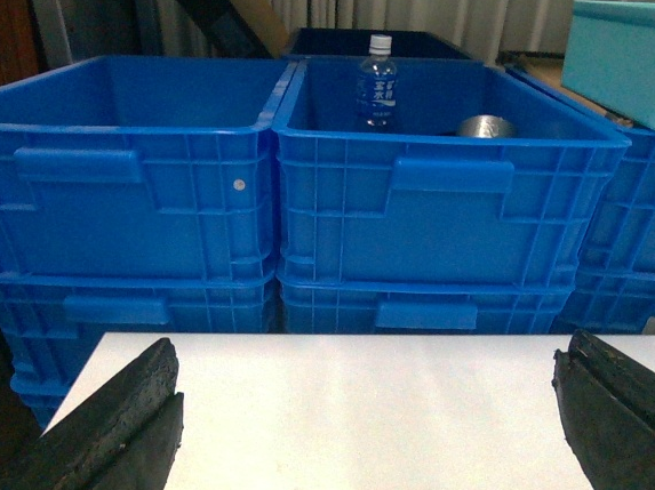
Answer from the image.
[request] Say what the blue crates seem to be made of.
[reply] The blue crates seem to be made of plastic.
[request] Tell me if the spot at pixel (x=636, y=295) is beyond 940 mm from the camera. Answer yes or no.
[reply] no
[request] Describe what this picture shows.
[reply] Blue crates are lined up at the far edge of a pale tabletop, with a clear bottle and a silvery round object in one of them, and two dark gripper fingers in the foreground.
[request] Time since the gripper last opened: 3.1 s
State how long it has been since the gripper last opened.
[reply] 3.1 s
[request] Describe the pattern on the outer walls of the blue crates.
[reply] The walls have a raised grid of small squares.
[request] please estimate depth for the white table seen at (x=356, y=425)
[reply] 387 mm
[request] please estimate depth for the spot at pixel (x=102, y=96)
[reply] 709 mm
